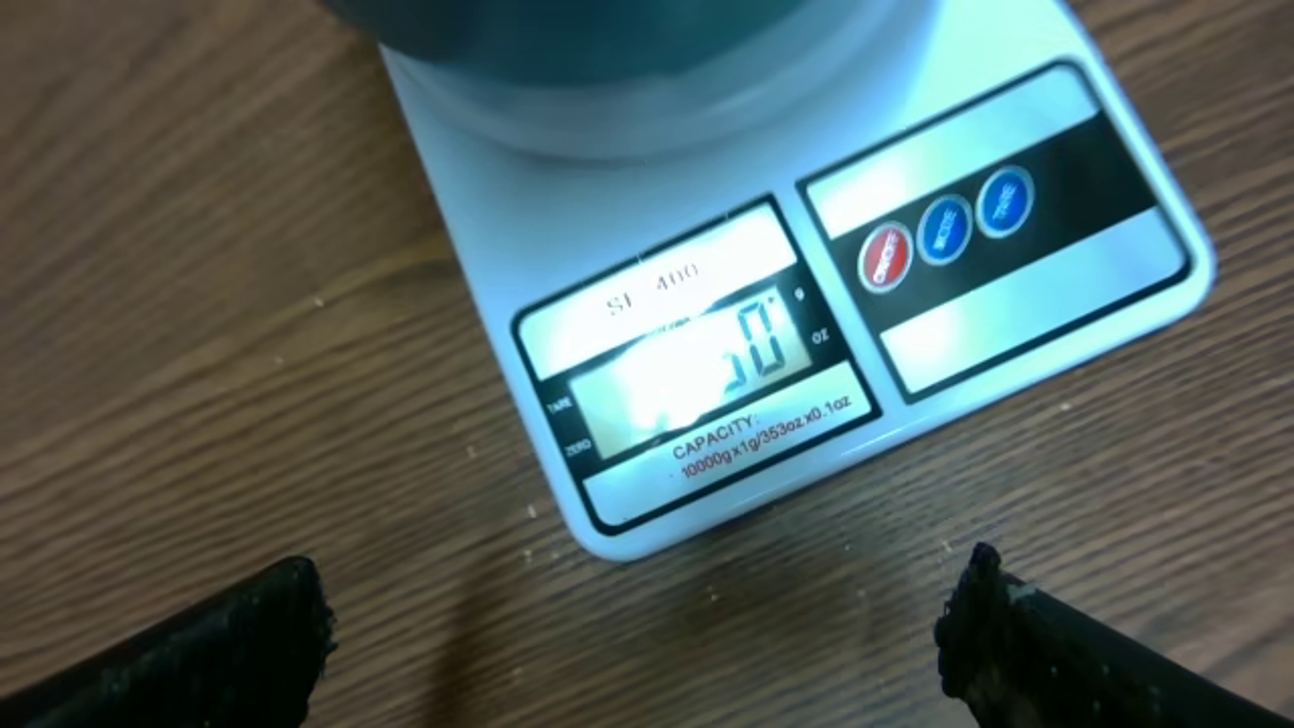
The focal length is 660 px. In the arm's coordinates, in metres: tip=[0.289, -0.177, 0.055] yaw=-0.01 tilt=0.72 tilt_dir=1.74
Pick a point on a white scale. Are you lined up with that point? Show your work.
White scale: at (771, 292)
Where the gripper would land if lowered straight down: (686, 574)
Gap right in the picture ≈ 0.022 m
Gap up in the picture ≈ 0.061 m
Picture right, in the arm's axes = (cos(yaw), sin(yaw)) = (cos(-0.01), sin(-0.01)) = (1.000, -0.010)
Picture up, in the arm's axes = (-sin(yaw), cos(yaw)) = (0.010, 1.000)
Move = gap right × picture right + gap up × picture up = 0.022 × (1.000, -0.010) + 0.061 × (0.010, 1.000) = (0.023, 0.061) m
Target = tip + move = (0.289, -0.177) + (0.023, 0.061) = (0.312, -0.116) m
Length of the move = √(0.023² + 0.061²) = 0.065 m
Lined up (within 0.02 m)? 0.065 ≥ 0.02, so no
